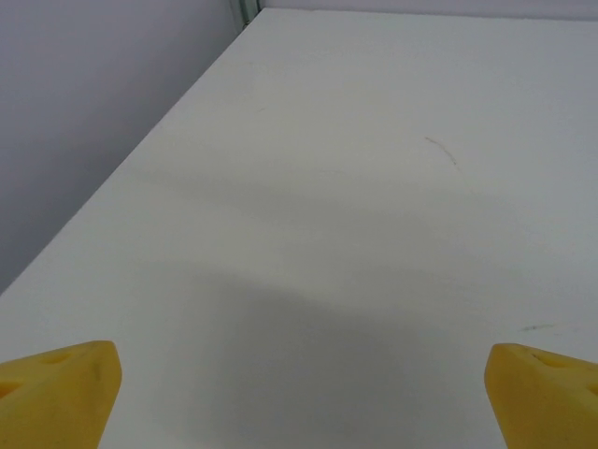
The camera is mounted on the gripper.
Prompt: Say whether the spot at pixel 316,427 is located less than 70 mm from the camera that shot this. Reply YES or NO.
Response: NO.

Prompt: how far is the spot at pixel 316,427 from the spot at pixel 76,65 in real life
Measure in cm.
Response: Around 32.8 cm.

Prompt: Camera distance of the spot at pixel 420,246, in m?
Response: Around 0.212 m.

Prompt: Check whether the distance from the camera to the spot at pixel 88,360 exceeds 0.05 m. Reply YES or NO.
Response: YES.

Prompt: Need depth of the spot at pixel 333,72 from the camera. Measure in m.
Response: Around 0.336 m.

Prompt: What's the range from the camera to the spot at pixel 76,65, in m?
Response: Around 0.304 m.

